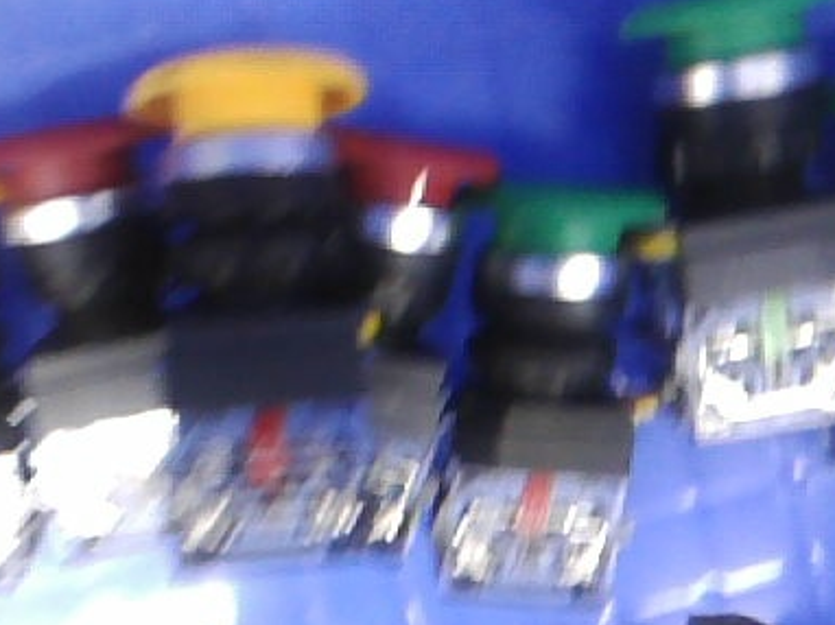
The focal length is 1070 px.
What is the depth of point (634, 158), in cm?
21.5
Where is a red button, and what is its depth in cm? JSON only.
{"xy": [394, 169], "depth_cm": 18.6}
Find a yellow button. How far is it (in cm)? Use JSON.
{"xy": [228, 90], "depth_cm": 16.7}
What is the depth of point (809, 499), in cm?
23.4
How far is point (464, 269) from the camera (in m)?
0.218
